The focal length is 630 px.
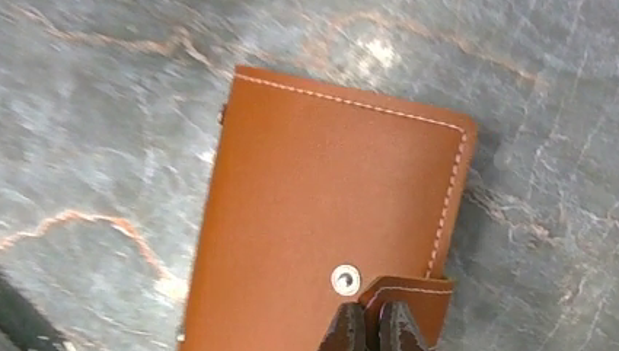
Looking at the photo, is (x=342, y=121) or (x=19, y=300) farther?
(x=19, y=300)

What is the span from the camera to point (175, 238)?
0.716 ft

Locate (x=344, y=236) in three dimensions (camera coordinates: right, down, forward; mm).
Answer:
(10, 17, 176)

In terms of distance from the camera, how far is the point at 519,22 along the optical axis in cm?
18.1

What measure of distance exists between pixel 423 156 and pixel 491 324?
0.196 ft

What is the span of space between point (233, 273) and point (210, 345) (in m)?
0.03

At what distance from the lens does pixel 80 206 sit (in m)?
0.23

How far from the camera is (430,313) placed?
0.16m

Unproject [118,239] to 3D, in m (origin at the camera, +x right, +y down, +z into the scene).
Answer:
(-0.065, 0.023, 0.225)

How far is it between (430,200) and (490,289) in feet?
0.14

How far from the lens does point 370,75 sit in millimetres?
196

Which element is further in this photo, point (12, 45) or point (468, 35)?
point (12, 45)

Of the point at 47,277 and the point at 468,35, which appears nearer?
the point at 468,35

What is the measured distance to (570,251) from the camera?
17.8 cm

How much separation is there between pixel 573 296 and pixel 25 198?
190mm

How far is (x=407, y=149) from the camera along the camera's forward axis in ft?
0.55

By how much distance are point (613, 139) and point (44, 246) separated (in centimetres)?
19.5

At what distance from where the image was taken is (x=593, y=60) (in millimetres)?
175

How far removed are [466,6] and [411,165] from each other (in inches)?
2.11

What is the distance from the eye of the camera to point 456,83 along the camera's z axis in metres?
0.19

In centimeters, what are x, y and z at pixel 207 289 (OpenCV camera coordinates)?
(-3.1, 3.5, 19.7)
